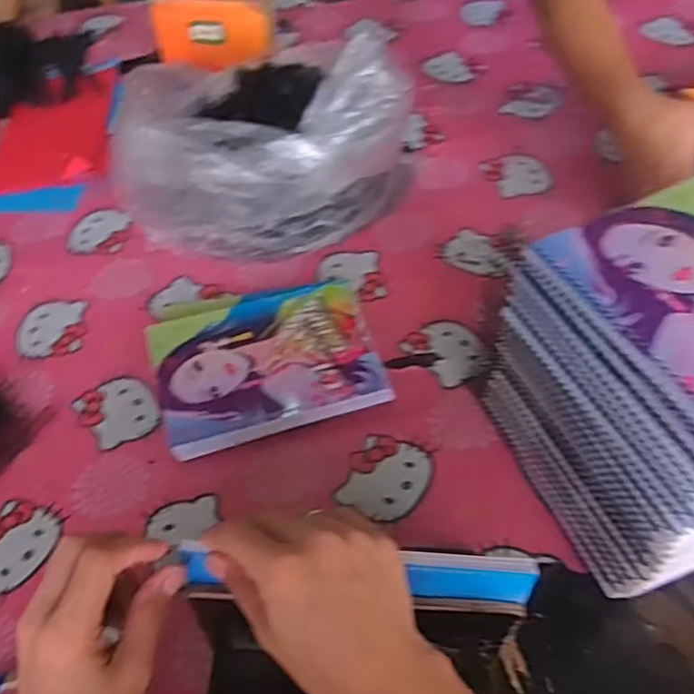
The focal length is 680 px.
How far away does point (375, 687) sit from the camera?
30.3 cm

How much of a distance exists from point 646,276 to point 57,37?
3.615 feet

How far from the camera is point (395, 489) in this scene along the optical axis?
0.567 metres

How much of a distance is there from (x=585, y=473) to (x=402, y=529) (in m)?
0.147

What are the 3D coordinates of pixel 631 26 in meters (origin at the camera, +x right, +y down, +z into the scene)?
(0.413, -0.462, 1.097)

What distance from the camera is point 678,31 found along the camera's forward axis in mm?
1062

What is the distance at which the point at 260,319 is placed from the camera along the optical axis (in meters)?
0.657

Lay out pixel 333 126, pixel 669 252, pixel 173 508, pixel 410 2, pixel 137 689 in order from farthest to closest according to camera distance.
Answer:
pixel 410 2 → pixel 333 126 → pixel 173 508 → pixel 669 252 → pixel 137 689

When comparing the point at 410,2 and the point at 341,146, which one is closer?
the point at 341,146

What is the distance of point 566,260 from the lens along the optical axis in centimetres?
45.1

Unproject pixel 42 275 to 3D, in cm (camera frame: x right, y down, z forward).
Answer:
(-35.1, -7.8, 76.1)

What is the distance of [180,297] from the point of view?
2.381ft

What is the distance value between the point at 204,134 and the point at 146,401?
0.260 m

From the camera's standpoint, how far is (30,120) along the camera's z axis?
0.955 meters

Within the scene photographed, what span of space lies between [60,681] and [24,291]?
1.774 ft

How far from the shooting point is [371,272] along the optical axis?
0.744m

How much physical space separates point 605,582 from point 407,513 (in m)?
0.154

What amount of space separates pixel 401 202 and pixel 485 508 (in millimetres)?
402

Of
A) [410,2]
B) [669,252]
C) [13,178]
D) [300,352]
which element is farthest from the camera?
[410,2]

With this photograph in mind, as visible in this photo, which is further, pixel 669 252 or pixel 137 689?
pixel 669 252

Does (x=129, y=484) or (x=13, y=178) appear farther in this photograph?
(x=13, y=178)

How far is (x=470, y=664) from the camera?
1.484 ft

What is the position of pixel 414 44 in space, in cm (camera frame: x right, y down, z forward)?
(9.3, -43.5, 106.3)
